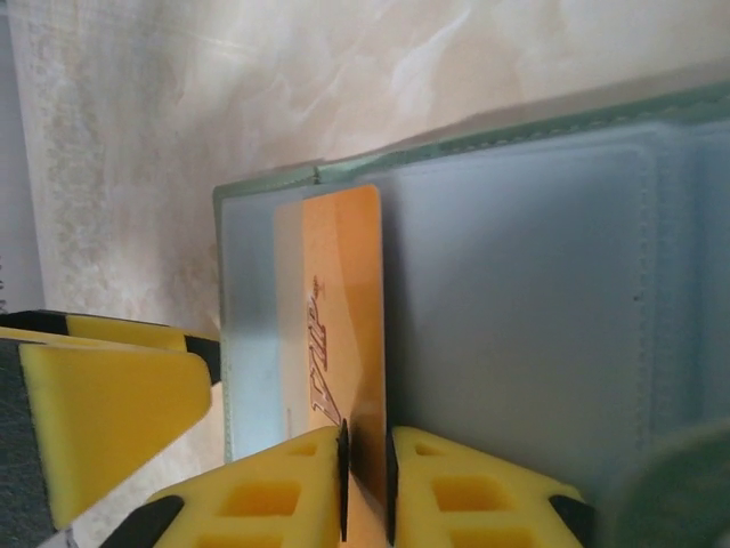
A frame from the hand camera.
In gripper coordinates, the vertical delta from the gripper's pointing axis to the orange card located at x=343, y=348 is 1.5 centimetres up.
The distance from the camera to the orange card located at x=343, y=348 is 10.0 centimetres.
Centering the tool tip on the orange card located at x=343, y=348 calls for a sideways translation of 0.5 centimetres left.
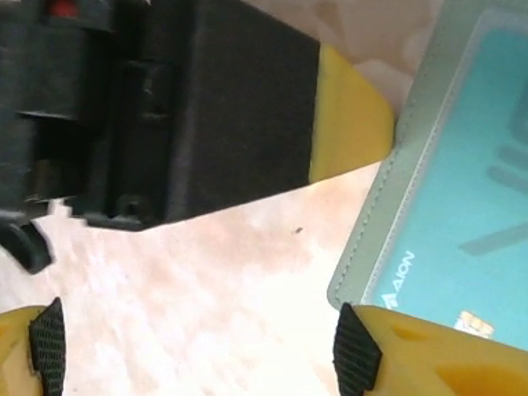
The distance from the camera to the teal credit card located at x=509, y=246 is 13.5 centimetres.
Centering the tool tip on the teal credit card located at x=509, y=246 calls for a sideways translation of 7.8 centimetres right.
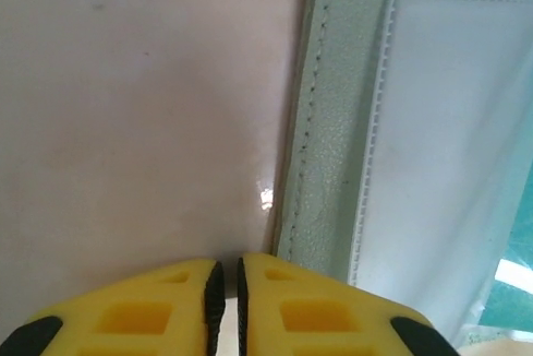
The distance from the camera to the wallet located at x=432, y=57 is 8.8 centimetres.
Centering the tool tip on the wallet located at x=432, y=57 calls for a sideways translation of 4.2 centimetres right.
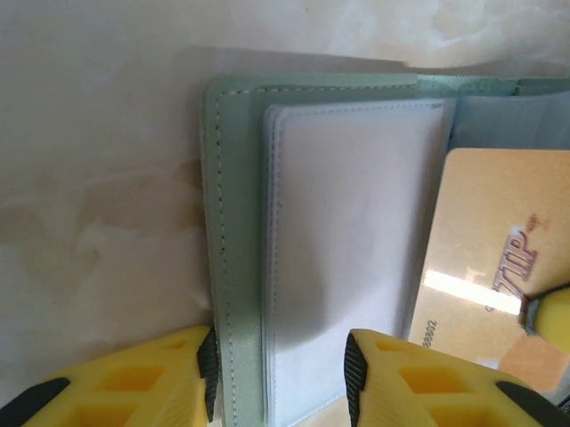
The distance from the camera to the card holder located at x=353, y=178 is 8.8 centimetres.
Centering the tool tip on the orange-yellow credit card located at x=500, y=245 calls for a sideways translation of 6.5 centimetres right.
